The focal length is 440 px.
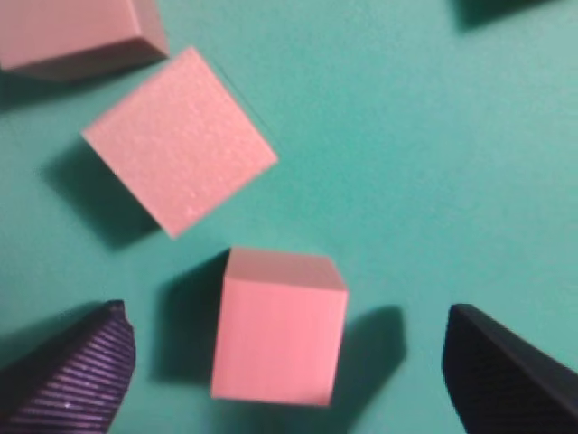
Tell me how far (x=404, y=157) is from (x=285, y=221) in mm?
39

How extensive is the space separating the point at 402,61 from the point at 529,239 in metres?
0.067

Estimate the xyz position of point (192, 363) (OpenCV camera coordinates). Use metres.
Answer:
(-0.030, 0.050, 0.137)

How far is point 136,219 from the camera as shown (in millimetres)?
128

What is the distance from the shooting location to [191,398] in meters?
0.139

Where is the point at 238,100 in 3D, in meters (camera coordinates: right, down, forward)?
(-0.015, -0.028, 0.124)

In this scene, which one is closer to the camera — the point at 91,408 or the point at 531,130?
the point at 91,408

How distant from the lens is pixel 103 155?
94mm

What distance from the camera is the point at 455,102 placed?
12.7 cm

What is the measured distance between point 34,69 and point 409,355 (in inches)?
5.05

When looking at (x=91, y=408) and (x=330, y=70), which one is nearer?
(x=91, y=408)

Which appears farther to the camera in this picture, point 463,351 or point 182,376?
point 182,376

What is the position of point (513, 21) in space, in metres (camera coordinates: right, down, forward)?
(0.061, -0.050, 0.124)

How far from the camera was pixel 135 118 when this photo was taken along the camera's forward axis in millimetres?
93

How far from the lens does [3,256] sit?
0.416ft

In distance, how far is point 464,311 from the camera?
0.108 metres

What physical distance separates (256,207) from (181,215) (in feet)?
0.111

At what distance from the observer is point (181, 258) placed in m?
0.130

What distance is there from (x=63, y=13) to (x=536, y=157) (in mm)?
127

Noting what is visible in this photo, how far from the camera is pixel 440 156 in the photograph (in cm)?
12.9

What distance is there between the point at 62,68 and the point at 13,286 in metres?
0.067
